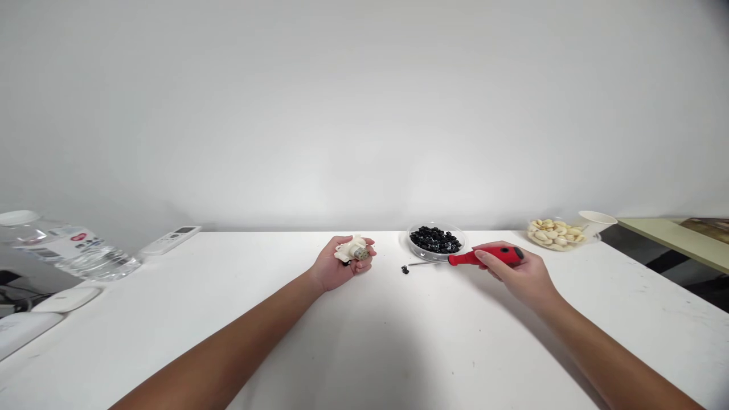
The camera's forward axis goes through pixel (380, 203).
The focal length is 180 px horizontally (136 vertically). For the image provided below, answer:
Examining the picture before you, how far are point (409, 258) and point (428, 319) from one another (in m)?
0.149

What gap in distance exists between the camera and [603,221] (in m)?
0.444

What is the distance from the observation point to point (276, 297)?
0.945 feet

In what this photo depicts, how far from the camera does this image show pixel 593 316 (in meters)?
0.357

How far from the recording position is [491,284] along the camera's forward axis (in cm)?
35.9

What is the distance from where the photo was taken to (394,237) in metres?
0.495

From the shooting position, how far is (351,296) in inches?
13.06

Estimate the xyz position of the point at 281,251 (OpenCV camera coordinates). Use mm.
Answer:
(-256, 166, 465)

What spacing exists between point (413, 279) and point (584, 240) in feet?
1.443

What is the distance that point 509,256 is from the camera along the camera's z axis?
27.5cm

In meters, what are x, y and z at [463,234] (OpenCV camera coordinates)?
(0.200, 0.099, 0.423)

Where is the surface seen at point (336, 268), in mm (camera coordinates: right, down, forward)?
(-81, 164, 340)

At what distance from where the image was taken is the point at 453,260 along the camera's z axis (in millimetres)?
331

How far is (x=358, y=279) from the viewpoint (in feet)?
1.198

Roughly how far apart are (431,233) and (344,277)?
24.0 cm

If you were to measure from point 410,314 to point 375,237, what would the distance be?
23.9 cm
